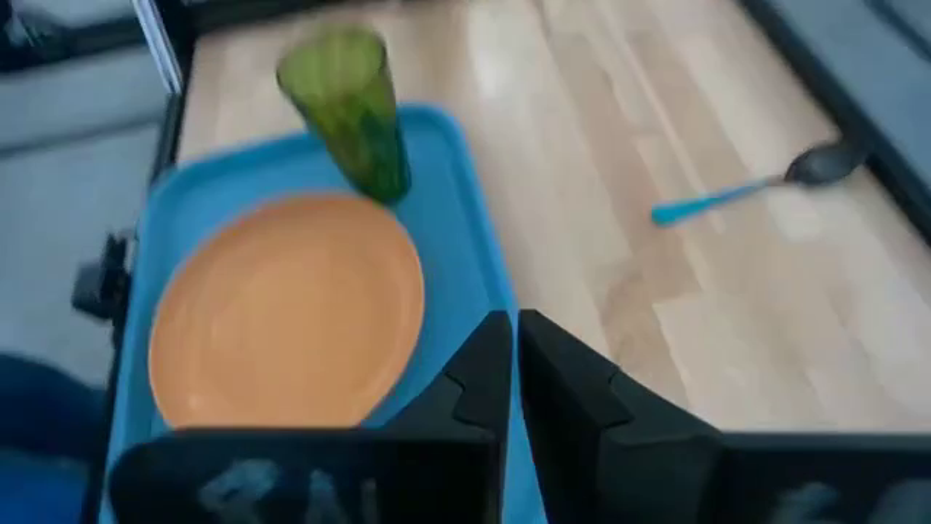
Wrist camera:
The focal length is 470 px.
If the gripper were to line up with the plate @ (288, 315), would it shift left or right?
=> left
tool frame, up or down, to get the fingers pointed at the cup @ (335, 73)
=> up
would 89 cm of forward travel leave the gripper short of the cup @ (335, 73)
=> No.
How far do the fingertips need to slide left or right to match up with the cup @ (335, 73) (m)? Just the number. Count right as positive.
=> -0.13
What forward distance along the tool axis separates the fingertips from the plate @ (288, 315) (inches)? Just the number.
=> 12
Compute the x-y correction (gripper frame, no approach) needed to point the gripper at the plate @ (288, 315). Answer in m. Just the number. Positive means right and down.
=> [-0.17, 0.14]
